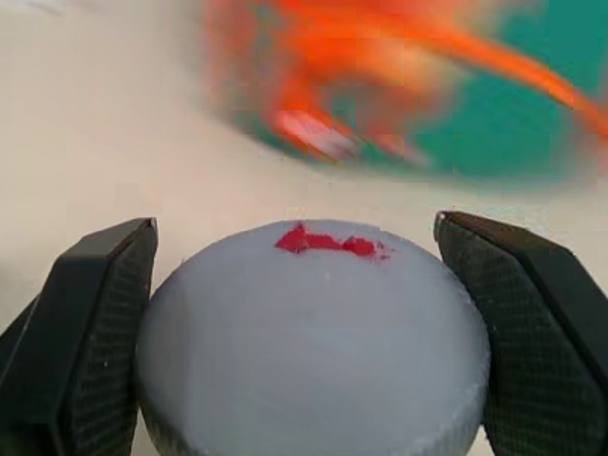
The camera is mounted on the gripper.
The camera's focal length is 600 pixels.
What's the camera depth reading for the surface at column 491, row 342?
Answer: 0.085 m
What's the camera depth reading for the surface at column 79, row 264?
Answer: 0.074 m
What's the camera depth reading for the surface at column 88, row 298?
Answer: 0.069 m
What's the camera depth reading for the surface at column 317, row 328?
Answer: 0.076 m
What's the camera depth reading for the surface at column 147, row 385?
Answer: 0.075 m
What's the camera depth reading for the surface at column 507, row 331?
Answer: 0.079 m
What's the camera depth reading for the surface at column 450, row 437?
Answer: 0.071 m
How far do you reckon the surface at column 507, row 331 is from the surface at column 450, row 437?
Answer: 0.017 m
